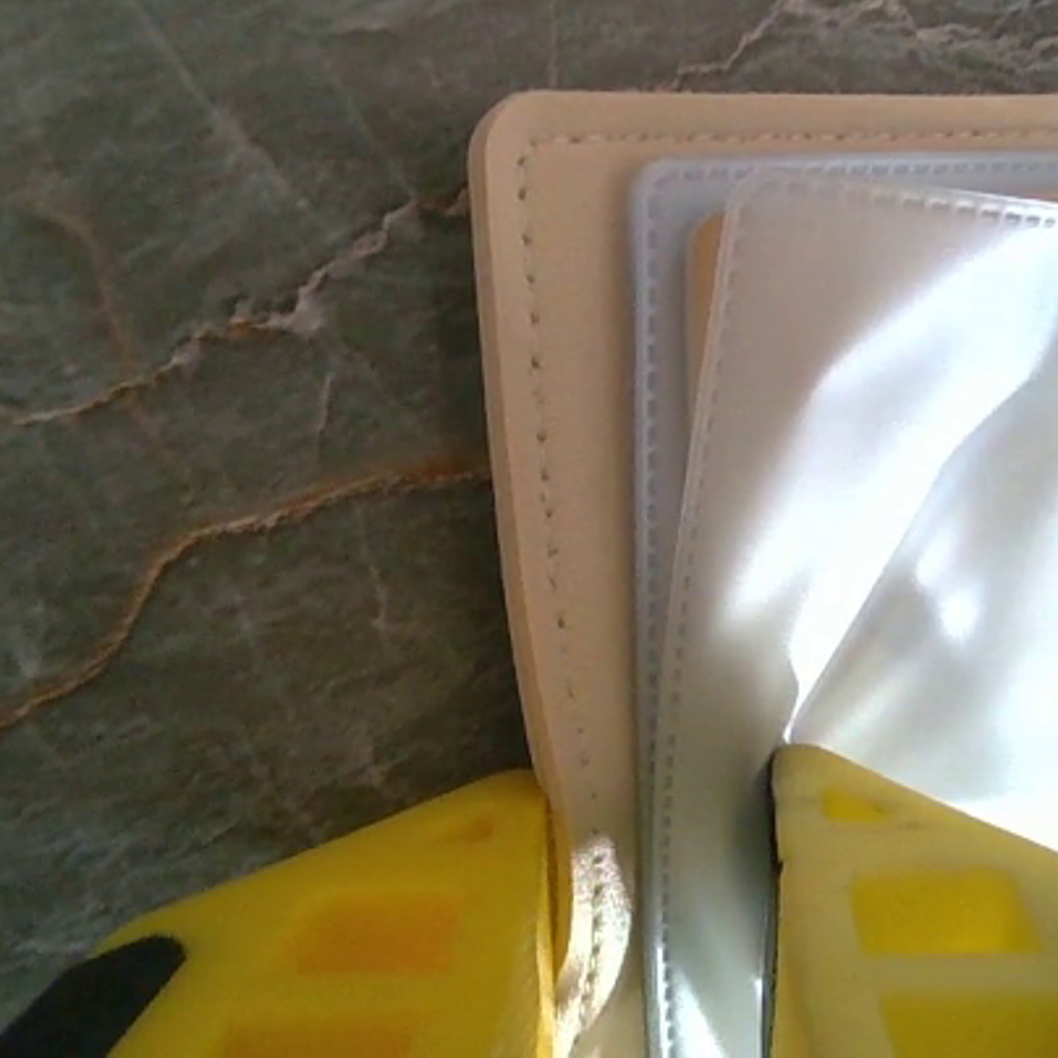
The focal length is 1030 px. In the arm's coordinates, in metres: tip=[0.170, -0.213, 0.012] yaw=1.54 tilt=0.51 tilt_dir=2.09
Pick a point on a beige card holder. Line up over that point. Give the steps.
Beige card holder: at (553, 155)
Where the gripper would land: (673, 813)
Gap right in the image ~ -0.008 m
Gap up in the image ~ 0.058 m
Image right, in the arm's axes = (cos(yaw), sin(yaw)) = (cos(1.54), sin(1.54)) = (0.031, 1.000)
Image up, in the arm's axes = (-sin(yaw), cos(yaw)) = (-1.000, 0.031)
Move = gap right * image right + gap up * image up = -0.008 * (0.031, 1.000) + 0.058 * (-1.000, 0.031) = (-0.058, -0.006) m
New position = tip + move = (0.170, -0.213) + (-0.058, -0.006) = (0.112, -0.219) m
Distance to move = sqrt((-0.058)**2 + (-0.006)**2) = 0.058 m
Already lined up (within 0.02 m)? 0.058 >= 0.02, so no
